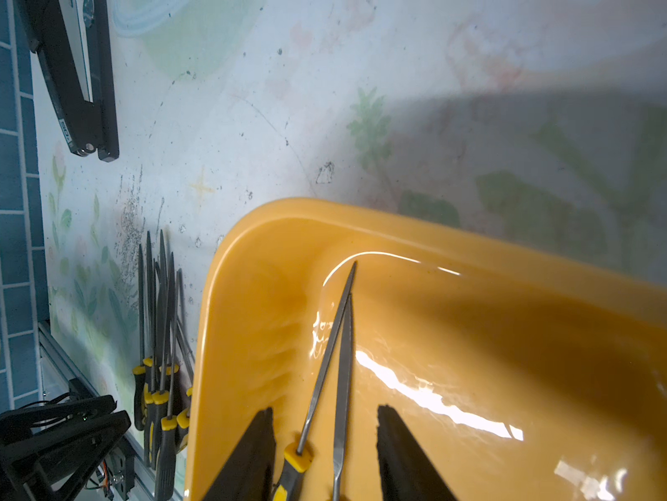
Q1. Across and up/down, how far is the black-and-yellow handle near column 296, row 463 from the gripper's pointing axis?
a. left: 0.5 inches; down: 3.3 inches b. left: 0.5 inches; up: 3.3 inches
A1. a. left: 0.5 inches; down: 3.3 inches

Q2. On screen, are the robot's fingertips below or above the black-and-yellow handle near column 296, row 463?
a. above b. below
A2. a. above

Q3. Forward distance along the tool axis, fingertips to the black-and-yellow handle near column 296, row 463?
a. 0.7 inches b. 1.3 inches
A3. b. 1.3 inches

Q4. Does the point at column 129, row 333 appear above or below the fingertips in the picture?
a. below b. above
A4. b. above

